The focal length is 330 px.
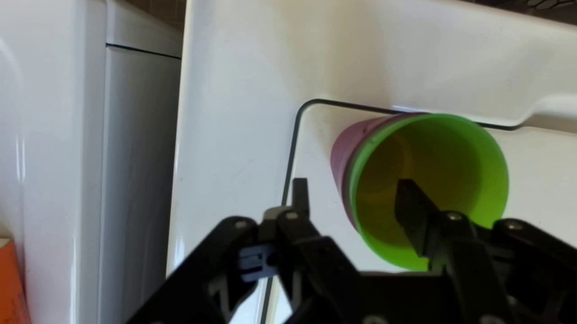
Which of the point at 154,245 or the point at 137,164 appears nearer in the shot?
the point at 137,164

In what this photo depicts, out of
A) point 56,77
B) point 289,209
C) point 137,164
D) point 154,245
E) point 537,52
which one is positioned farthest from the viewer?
point 154,245

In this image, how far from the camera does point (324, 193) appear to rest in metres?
0.264

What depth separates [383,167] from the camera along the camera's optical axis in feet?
0.864

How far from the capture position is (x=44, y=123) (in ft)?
0.742

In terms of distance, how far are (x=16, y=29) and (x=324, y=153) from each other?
218mm

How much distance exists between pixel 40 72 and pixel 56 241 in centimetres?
12.5

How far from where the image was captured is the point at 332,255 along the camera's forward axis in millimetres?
94

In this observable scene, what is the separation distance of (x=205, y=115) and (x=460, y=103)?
19.3 cm

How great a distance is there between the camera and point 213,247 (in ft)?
0.342

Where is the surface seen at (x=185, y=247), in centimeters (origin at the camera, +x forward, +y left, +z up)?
(26.0, 8.3, -6.7)

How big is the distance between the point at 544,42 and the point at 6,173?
401 millimetres

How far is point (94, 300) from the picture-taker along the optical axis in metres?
0.295

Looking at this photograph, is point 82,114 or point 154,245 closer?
point 82,114

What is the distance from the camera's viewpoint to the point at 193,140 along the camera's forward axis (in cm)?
23.9

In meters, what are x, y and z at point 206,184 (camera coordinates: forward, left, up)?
(0.249, 0.064, -0.016)

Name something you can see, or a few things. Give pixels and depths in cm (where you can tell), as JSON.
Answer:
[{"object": "purple cup", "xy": [340, 153]}, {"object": "white tabletop", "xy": [234, 135], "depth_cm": 24.3}, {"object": "green cup", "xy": [443, 170], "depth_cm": 21.5}]

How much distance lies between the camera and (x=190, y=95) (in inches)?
9.05
